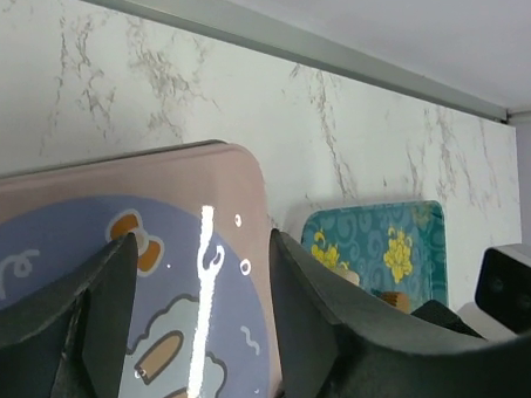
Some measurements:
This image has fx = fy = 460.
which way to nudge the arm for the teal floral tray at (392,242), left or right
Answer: right
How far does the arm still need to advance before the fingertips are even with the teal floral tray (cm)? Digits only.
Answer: 15.0
